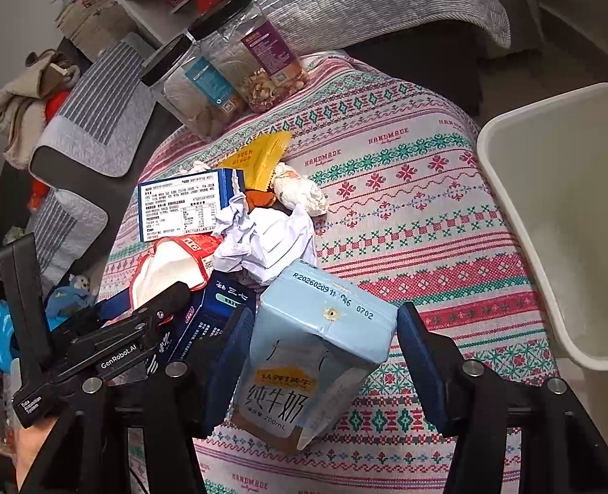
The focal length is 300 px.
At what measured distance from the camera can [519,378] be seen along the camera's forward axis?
13.8cm

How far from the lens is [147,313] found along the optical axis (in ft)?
0.597

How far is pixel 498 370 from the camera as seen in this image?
149 mm

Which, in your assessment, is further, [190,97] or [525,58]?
[525,58]

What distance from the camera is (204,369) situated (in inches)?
3.08

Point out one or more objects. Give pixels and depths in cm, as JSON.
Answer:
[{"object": "light blue milk carton", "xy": [317, 347], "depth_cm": 10.9}, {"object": "white wad", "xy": [299, 190], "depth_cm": 25.8}, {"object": "striped cloth", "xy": [399, 220], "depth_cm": 22.9}, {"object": "yellow wrapper", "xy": [258, 156], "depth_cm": 28.6}]

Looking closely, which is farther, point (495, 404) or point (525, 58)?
point (525, 58)

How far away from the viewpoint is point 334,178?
28.0cm

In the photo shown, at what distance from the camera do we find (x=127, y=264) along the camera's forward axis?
0.445 metres

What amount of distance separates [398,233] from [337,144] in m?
0.124

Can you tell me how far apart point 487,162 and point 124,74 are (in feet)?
3.916

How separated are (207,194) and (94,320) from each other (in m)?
0.155

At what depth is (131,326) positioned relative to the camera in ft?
0.538

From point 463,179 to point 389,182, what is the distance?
0.211 ft

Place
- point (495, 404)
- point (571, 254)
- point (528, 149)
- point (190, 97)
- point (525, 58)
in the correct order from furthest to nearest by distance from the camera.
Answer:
point (525, 58)
point (190, 97)
point (571, 254)
point (528, 149)
point (495, 404)

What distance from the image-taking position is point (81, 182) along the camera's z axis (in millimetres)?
729

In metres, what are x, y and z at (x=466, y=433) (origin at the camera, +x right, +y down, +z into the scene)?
(0.035, 0.043, 0.051)

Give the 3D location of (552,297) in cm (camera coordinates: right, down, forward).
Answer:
(15.5, 3.4, 14.1)
